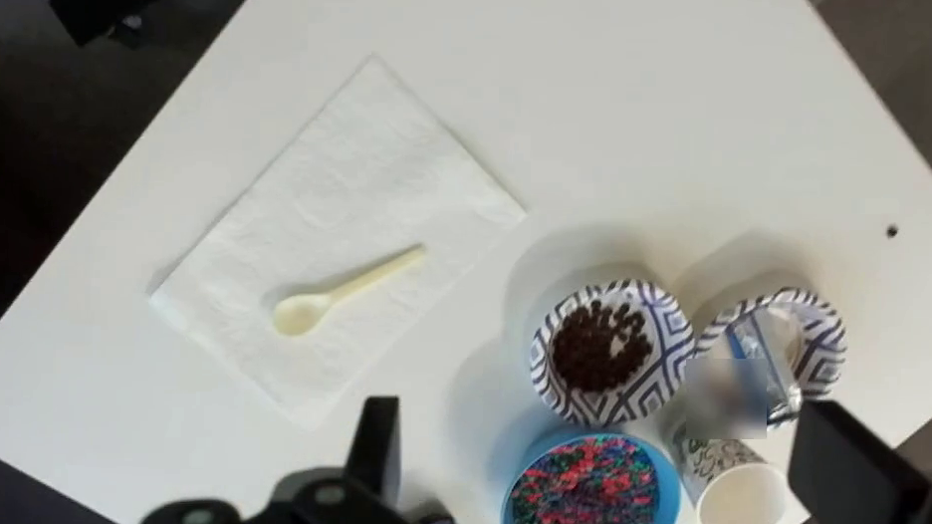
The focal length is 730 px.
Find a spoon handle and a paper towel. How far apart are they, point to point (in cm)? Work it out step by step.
Spoon handle: pixel (408, 258), depth: about 63.0 cm
Paper towel: pixel (373, 186), depth: about 60.1 cm
Offset in the image plane: about 6.1 cm
Depth offset = 63.0 - 60.1 = 2.9 cm
Straight-line distance = sqrt(offset in the image plane^2 + depth offset^2) = sqrt(6.1^2 + 2.9^2) = 6.8 cm
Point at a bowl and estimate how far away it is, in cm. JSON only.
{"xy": [616, 405], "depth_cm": 68.0}
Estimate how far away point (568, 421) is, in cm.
71.7
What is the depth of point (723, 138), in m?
0.62
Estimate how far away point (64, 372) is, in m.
0.64
